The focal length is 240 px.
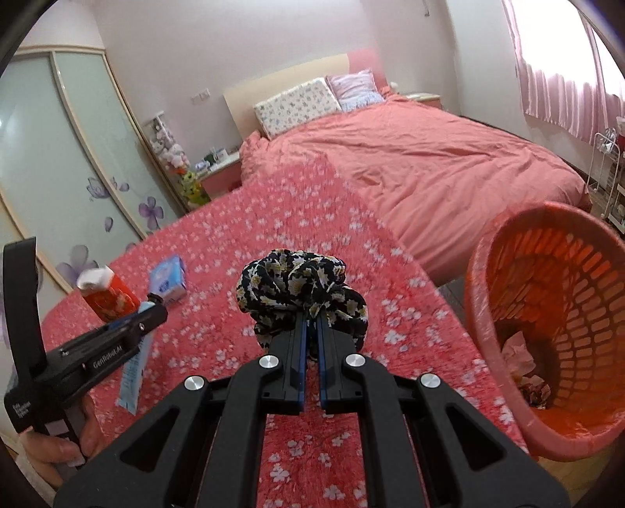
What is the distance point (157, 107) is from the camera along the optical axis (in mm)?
1532

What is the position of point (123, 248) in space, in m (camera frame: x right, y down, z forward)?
(-1.221, -0.043, 1.199)

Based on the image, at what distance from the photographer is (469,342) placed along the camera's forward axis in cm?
12.6

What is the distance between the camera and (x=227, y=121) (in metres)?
1.824

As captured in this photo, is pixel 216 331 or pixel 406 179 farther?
pixel 406 179

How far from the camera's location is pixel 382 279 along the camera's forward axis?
18.8 cm

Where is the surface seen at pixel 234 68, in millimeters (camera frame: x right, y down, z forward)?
(-677, -1605, 1542)

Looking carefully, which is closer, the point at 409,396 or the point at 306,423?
the point at 409,396

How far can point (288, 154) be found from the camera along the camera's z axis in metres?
1.293

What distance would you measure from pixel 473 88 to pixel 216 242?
3014 mm

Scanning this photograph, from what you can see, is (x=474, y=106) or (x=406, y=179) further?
(x=474, y=106)

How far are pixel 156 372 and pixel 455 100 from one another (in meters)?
3.283

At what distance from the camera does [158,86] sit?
55.65 inches

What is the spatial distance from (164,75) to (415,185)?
2.240 metres

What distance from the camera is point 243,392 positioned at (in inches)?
2.43

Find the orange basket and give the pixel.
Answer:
(488,281)

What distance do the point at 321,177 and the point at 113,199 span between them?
1618mm

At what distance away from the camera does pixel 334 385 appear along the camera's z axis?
70 millimetres
